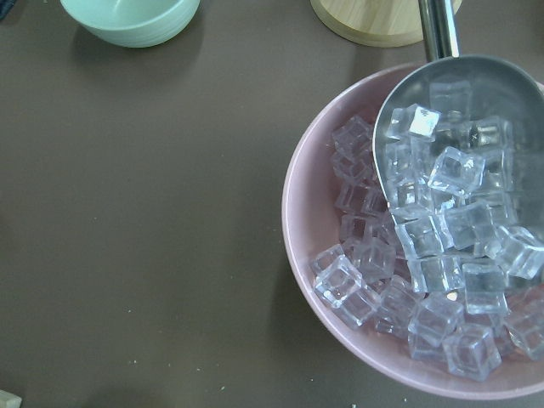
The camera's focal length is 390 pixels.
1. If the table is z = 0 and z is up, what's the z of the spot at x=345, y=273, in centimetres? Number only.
7.6
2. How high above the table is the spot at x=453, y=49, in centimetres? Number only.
11.8
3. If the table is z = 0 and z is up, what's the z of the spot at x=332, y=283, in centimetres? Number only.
7.3
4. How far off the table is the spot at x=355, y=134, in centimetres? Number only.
6.8
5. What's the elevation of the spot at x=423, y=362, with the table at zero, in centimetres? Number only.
5.7
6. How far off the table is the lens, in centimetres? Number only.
32.6
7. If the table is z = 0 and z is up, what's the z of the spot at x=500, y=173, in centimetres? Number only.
8.9
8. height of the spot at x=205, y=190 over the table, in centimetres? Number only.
0.0
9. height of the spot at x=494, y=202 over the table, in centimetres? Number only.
9.0
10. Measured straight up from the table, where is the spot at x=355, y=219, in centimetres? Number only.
3.1
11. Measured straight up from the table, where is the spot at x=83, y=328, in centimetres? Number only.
0.0
